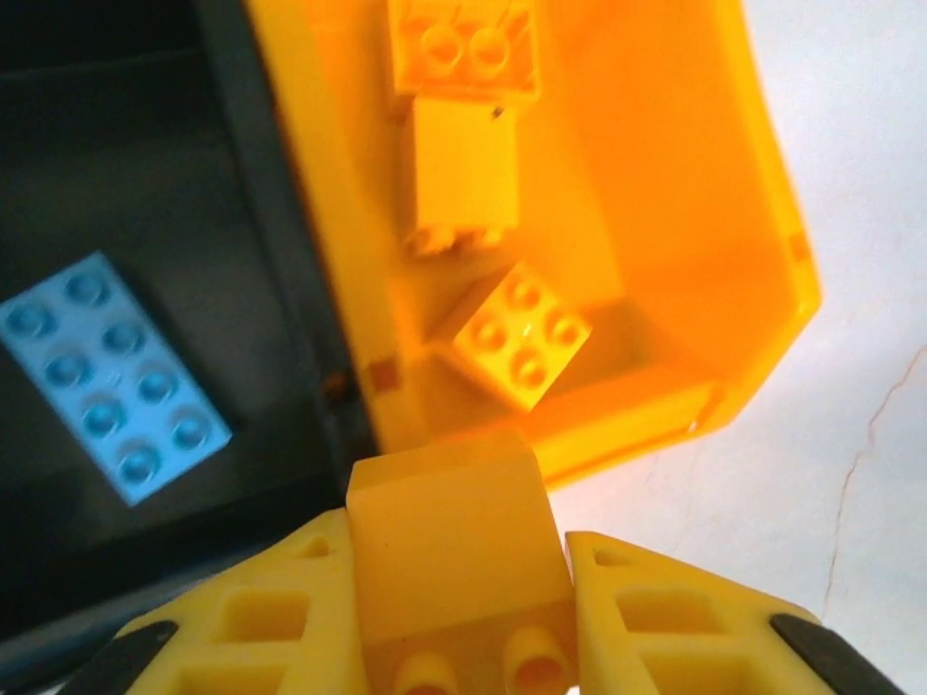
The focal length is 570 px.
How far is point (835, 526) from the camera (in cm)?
24.6
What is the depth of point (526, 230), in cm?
20.8
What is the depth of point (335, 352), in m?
0.12
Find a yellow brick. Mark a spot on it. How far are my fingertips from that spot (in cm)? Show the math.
Where the fingertips would meet: pixel (473, 558), depth ≈ 9.4 cm
Yellow brick: pixel (510, 333), depth ≈ 16.4 cm
Ahead = object depth - fingertip depth = 16.4 - 9.4 = 7.0 cm
Right of the fingertips ≈ 1.2 cm
Down from the fingertips ≈ -3.9 cm
Total distance = √(ahead² + right² + down²) = √(7.0² + 1.2² + (-3.9)²) = 8.1 cm
